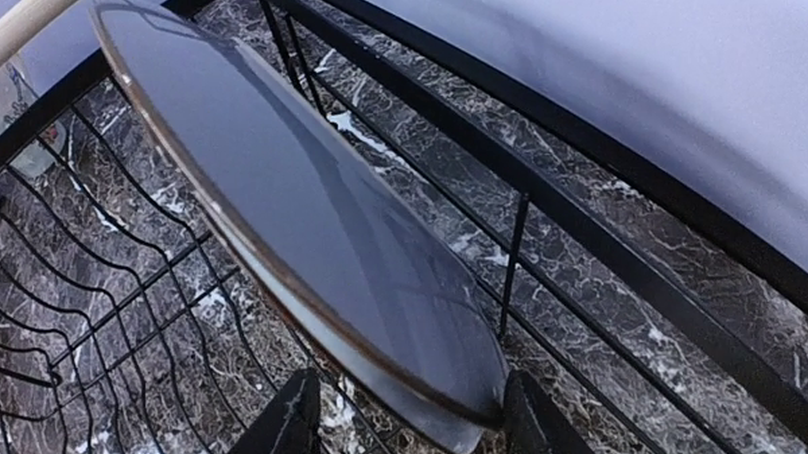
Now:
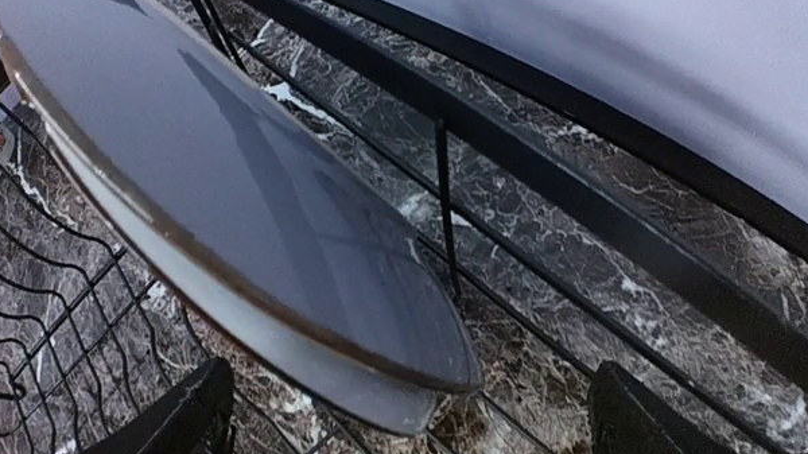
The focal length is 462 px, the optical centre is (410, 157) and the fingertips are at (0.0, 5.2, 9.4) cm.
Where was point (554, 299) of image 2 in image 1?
[586, 342]
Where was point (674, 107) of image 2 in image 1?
[707, 167]
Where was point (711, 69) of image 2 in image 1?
[748, 137]
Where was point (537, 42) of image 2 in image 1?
[589, 97]
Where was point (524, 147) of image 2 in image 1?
[597, 227]
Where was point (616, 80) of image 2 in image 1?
[657, 138]
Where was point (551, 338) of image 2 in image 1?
[584, 378]
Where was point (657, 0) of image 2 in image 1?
[705, 71]
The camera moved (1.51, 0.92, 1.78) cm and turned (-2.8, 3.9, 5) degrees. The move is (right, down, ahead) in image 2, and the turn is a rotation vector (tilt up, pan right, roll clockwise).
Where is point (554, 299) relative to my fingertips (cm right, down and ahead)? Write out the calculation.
Match in image 1: (586, 342)
Lens distortion: too large to triangulate
Estimated depth ≈ 20.9 cm
Right of the camera ≈ 7.0 cm
Down from the camera ≈ 6.9 cm
From the fingertips = (right, down, depth) - fingertips = (7.0, 6.9, 20.9) - (0.0, 5.2, 9.4) = (7.0, 1.7, 11.5) cm
Is that point where the fingertips would close? no
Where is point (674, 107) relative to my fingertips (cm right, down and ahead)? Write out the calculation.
Match in image 1: (707, 167)
Lens distortion: too large to triangulate
Estimated depth ≈ 23.1 cm
Right of the camera ≈ 14.9 cm
Down from the camera ≈ -2.8 cm
From the fingertips = (right, down, depth) - fingertips = (14.9, -2.8, 23.1) - (0.0, 5.2, 9.4) = (14.9, -8.0, 13.7) cm
Is that point where the fingertips would close? no
